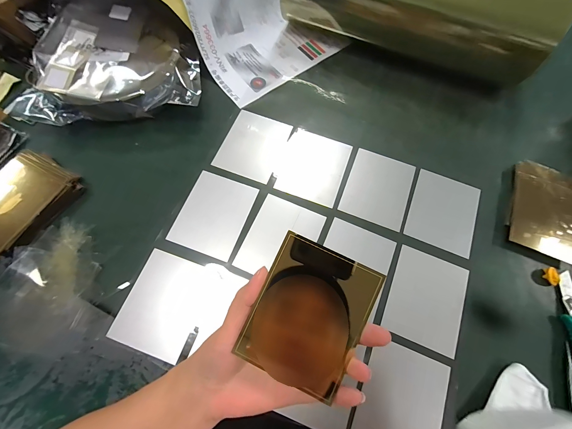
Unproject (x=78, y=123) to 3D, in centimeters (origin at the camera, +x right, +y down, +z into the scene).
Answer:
(-27.4, -12.1, 35.2)

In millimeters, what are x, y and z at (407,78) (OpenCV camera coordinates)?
(189, -211, 414)

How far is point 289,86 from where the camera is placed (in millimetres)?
405

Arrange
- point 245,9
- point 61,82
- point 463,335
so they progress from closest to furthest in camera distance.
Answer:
point 463,335
point 61,82
point 245,9

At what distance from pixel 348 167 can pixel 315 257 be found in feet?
0.475

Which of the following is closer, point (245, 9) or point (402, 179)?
point (402, 179)

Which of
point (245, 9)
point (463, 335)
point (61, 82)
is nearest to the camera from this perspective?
point (463, 335)

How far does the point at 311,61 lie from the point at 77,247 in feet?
1.351

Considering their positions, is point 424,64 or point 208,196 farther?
point 424,64

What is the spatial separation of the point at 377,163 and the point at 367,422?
305 mm

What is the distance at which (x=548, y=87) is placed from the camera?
0.432 m

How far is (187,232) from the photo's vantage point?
33.3cm

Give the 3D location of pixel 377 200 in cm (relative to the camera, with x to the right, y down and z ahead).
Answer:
(11.7, -1.8, 34.3)

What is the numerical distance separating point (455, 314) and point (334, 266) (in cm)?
16.2

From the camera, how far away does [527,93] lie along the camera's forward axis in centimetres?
41.6

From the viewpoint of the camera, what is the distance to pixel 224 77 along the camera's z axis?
402 millimetres

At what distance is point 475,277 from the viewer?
307 mm

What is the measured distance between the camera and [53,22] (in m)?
0.363

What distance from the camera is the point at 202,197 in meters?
0.347

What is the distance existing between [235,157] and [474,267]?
1.059ft

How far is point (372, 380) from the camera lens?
30.7 cm

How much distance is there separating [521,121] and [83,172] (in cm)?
60.8

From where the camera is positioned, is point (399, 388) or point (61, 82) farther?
point (61, 82)
